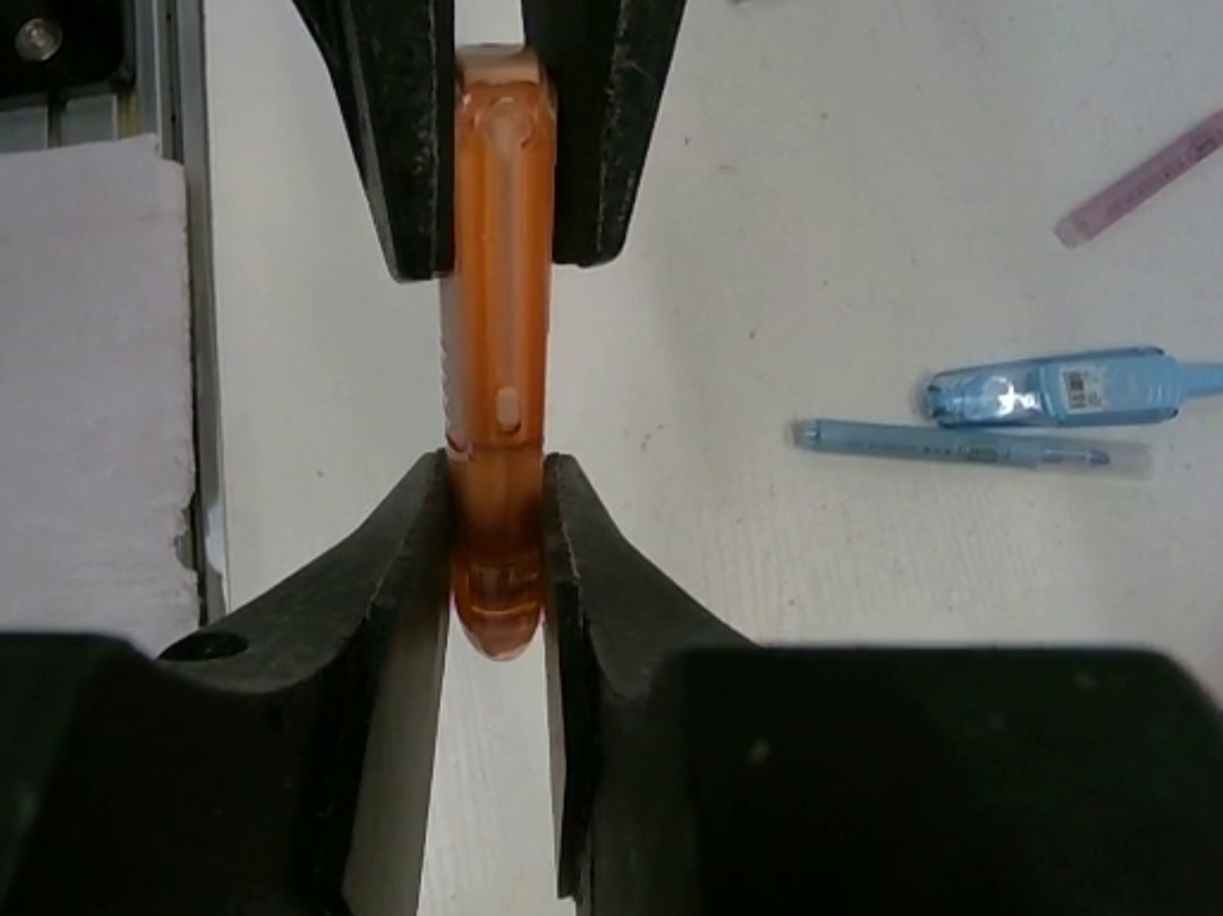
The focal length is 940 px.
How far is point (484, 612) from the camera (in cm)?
13.1
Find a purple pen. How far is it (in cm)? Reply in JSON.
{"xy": [1209, 136], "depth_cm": 34.5}
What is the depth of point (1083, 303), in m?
0.34
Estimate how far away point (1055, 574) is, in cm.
31.9
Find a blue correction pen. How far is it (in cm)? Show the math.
Position in the image: (1114, 386)
Edges: (1091, 353), (1092, 425)
Apparent size = √((1092 − 1091)² + (425 − 353)²) = 72 px
Physical size ≈ 2.5 cm
Depth = focal length × physical size ÷ apparent size = 940 × 2.5 ÷ 72 = 32.6 cm
